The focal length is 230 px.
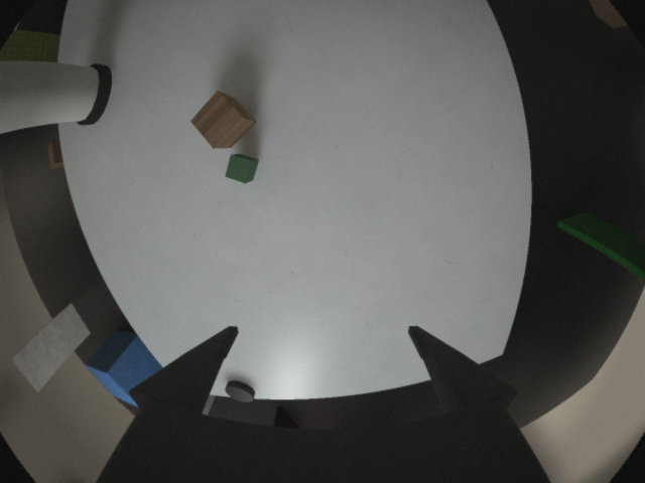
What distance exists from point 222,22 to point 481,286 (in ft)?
1.375

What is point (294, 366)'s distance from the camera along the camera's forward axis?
1.007ft

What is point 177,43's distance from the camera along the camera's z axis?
15.2 cm

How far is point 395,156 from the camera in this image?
0.194m

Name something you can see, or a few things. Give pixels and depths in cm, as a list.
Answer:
- cap [240,390]: 32.8 cm
- block [241,168]: 18.6 cm
- cube [223,121]: 15.7 cm

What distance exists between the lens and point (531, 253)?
34.11 inches

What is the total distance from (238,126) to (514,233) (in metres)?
0.312

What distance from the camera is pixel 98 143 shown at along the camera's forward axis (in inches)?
7.66

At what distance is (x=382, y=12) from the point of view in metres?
0.138

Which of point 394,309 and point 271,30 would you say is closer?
point 271,30

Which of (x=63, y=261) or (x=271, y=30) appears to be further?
(x=63, y=261)

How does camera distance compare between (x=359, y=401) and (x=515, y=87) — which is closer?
(x=515, y=87)

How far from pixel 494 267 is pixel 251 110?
1.039 ft

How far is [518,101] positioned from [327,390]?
47.9cm

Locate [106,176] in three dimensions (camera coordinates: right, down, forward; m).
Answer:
(-0.296, -0.089, 0.213)

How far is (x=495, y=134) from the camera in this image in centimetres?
17.4

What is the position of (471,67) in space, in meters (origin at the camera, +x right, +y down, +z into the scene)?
(0.146, -0.171, 0.151)

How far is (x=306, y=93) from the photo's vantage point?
0.177 metres
